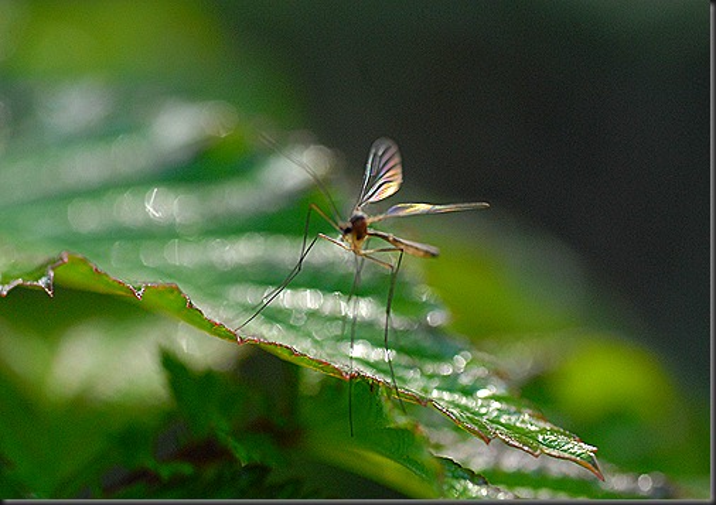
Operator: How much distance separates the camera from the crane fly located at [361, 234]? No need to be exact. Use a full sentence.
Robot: Along the camera's viewing axis, the crane fly located at [361, 234] is 104 millimeters out.
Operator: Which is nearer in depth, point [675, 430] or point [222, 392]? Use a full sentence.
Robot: The nearer to the camera, of point [675, 430] and point [222, 392], is point [222, 392].
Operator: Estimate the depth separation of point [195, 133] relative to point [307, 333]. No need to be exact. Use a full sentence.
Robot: With point [307, 333] set to zero depth, point [195, 133] sits at 35 millimeters.
